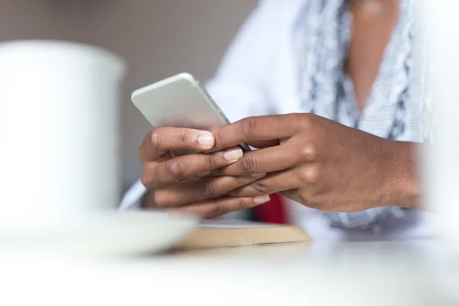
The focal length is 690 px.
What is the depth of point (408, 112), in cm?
94.8
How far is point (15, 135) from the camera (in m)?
0.485
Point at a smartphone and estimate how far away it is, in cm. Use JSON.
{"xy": [180, 105], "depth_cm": 66.6}
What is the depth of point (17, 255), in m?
0.462
